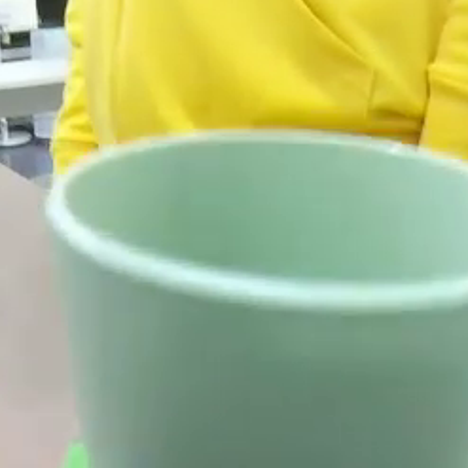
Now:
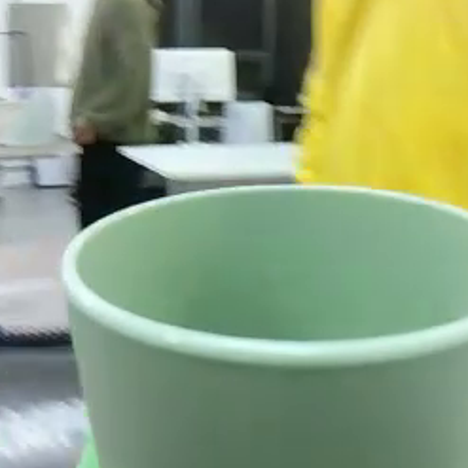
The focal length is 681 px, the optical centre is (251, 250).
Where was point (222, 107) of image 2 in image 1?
[26, 37]
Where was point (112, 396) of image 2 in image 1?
on the gripper
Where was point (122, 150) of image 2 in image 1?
out of view
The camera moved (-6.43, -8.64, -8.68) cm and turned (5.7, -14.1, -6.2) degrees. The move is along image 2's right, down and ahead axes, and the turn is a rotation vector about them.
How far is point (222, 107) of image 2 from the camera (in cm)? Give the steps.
Match in image 1: (26, 37)
Lens distortion: too large to triangulate
Estimated depth ≈ 543.2 cm
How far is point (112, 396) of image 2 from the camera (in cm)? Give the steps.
Match in image 1: it moves with the camera, so can't triangulate
Estimated depth ≈ 8.6 cm
